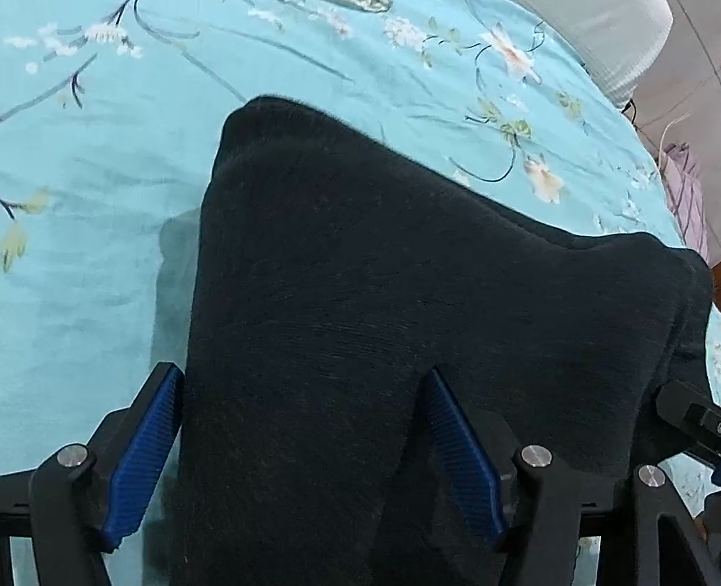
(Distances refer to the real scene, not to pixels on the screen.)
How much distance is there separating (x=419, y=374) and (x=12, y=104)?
0.202 meters

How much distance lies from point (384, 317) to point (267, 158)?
2.34 inches

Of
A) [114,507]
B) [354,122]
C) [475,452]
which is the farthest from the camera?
[354,122]

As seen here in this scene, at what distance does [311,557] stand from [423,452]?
0.135 ft

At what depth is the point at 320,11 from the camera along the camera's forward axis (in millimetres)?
311

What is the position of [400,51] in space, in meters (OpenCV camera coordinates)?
(0.043, -0.220, 0.352)

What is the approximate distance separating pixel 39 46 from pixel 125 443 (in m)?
0.212

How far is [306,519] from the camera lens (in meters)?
0.097

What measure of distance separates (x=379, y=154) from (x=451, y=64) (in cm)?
32.2

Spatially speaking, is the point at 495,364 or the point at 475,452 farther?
the point at 495,364

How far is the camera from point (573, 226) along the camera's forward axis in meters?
0.359

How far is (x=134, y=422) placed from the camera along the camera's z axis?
0.270 feet

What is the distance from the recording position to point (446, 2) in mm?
460

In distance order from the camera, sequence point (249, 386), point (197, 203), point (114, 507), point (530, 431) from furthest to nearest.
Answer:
point (197, 203)
point (530, 431)
point (249, 386)
point (114, 507)

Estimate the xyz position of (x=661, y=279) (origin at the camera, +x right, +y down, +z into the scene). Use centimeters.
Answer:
(14.5, -0.3, 16.9)

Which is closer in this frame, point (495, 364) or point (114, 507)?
point (114, 507)

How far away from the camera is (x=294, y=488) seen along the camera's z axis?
0.098 meters

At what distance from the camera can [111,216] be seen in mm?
144

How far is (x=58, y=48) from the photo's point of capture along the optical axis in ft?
0.512

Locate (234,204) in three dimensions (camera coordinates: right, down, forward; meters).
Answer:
(-0.037, -0.026, 0.121)

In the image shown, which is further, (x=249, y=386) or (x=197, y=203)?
(x=197, y=203)

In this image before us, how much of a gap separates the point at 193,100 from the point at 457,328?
0.563ft

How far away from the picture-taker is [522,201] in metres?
0.327
